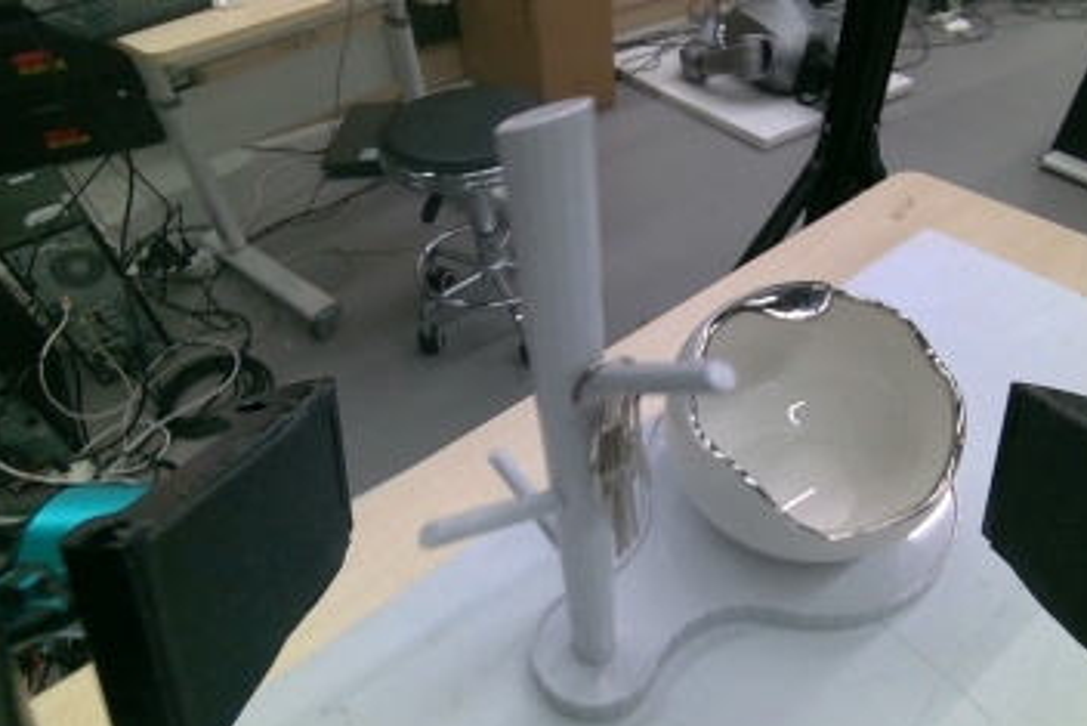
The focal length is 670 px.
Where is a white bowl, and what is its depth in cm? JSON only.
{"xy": [813, 455], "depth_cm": 35.9}
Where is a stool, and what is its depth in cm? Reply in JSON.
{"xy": [436, 149], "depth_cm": 111.0}
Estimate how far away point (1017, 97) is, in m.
2.20
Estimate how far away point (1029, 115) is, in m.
2.10
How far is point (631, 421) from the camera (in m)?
0.18
